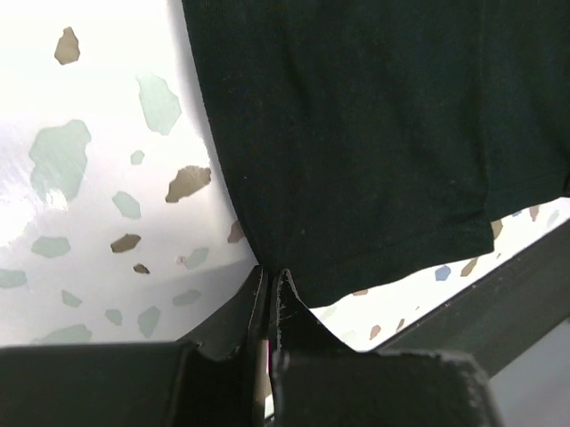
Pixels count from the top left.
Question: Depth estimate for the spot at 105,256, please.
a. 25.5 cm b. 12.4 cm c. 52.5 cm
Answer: b

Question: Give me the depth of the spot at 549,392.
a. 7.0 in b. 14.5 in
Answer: b

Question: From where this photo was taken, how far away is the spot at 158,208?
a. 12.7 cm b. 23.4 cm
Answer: a

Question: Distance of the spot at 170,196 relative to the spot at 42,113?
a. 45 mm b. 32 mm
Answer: a

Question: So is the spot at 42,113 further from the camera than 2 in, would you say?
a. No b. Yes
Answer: b

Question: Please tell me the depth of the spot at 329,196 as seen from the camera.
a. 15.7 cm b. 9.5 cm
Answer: a

